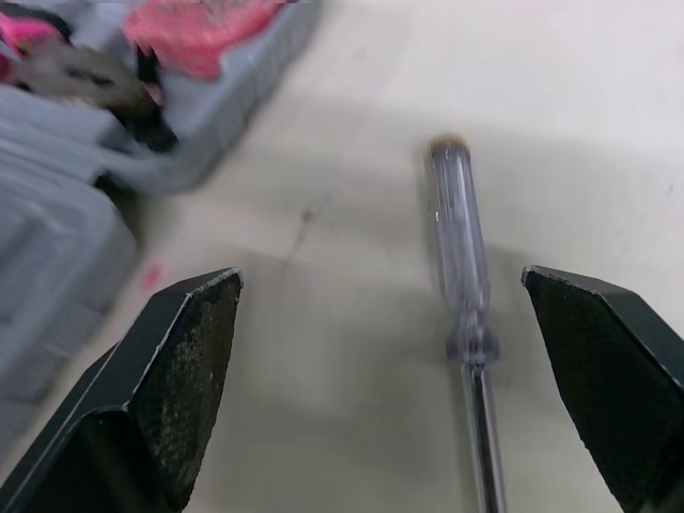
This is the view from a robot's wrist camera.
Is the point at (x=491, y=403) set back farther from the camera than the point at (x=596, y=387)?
Yes.
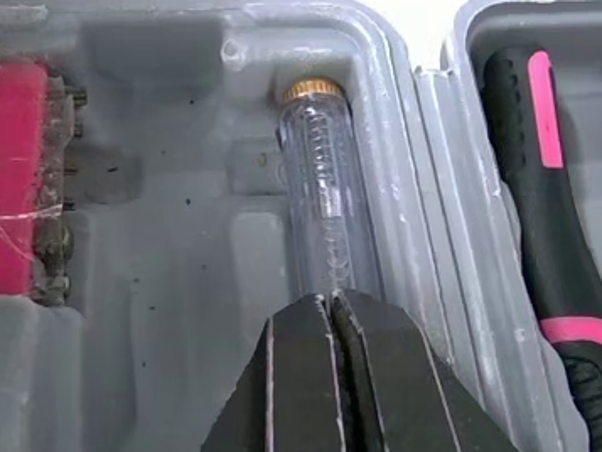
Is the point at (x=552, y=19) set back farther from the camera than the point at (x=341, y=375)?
Yes.
